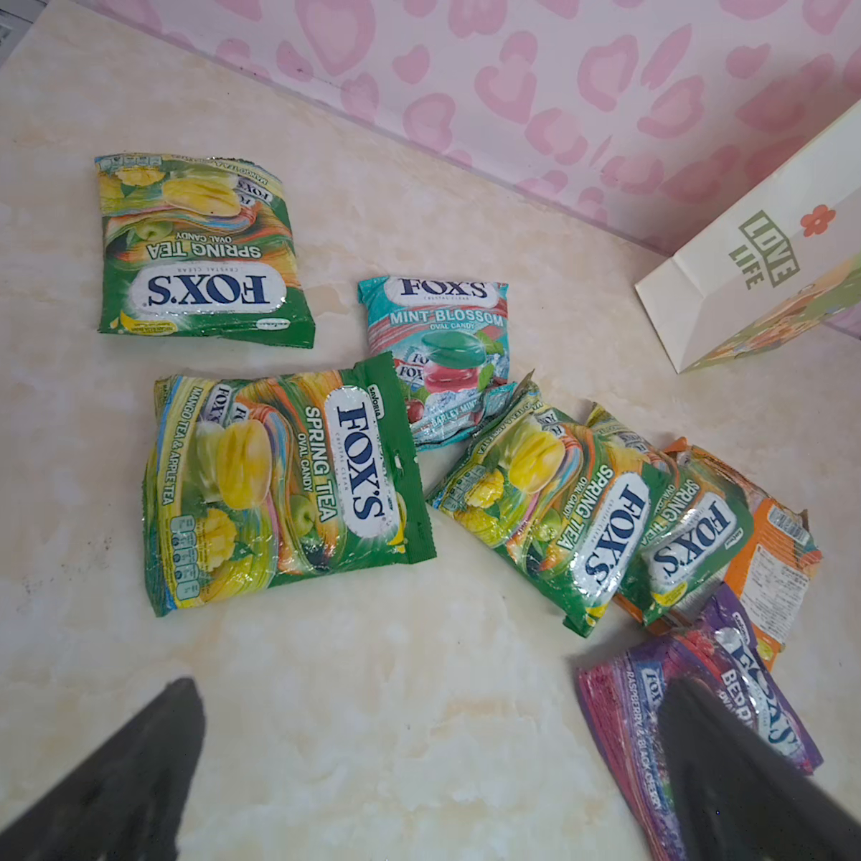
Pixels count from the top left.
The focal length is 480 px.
Question: In a Cartesian frame with y pointing up over the image, would subtracting the y of the green-yellow snack pouch at (200, 273) from the y of the purple pouch at (722, 623) give a positive or negative number?
Answer: negative

Question: Which is horizontally closer to the image's right edge, the purple pouch at (722, 623) or the green-yellow snack pouch at (200, 273)?
Answer: the purple pouch

Question: Would a line sliding down from the top of the photo reach the green-yellow snack pouch at (200, 273) before the purple pouch at (722, 623)?
Answer: yes

Question: Scanning the image right to left, which of the green-yellow snack pouch at (200, 273) or the purple pouch at (722, 623) would the arm reach last?
Answer: the green-yellow snack pouch

